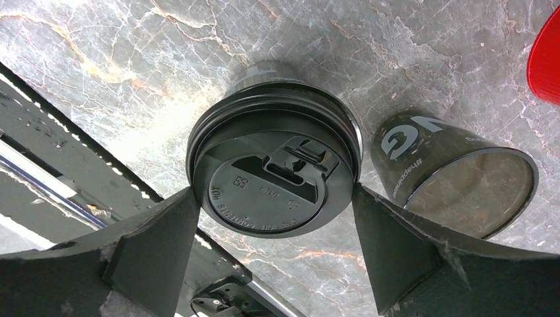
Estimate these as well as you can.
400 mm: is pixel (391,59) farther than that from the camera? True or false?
false
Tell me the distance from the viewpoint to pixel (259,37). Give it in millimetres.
Depth: 202 mm.
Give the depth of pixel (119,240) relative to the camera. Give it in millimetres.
Pixel (119,240) sits about 78 mm away.
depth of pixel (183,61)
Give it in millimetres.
Around 206 mm.
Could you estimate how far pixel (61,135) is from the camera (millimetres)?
The depth is 226 mm.
